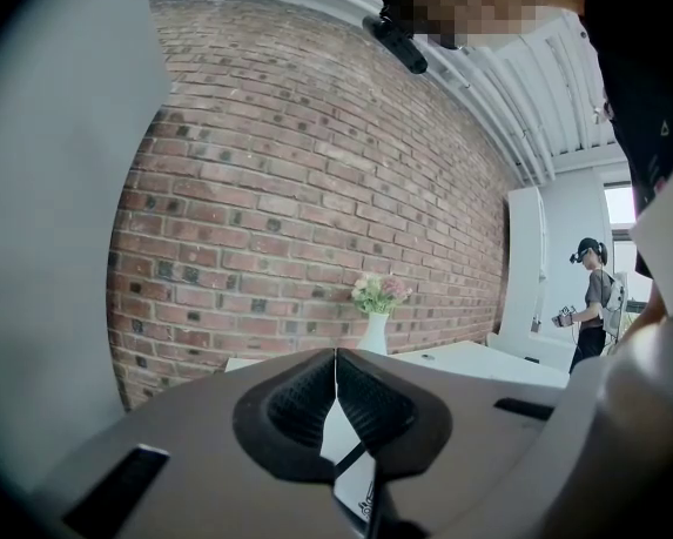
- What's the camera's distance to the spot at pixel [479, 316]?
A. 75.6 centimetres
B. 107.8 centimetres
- B
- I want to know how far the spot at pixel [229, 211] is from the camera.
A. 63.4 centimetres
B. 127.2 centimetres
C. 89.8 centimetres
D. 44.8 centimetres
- D
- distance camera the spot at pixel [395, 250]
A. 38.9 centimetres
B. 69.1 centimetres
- B
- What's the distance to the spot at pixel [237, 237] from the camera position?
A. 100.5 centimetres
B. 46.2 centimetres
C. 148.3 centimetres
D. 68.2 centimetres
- B
